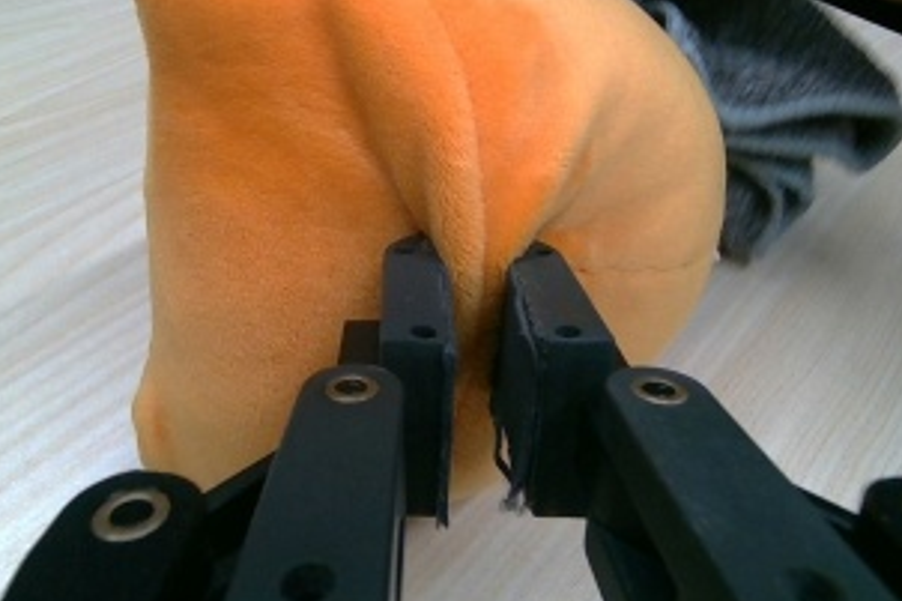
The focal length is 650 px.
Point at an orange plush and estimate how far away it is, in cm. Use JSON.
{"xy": [413, 82], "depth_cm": 9.4}
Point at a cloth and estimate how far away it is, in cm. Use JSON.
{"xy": [804, 100], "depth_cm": 18.8}
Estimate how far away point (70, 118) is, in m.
0.249
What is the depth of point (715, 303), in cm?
21.9
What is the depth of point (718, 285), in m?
0.225
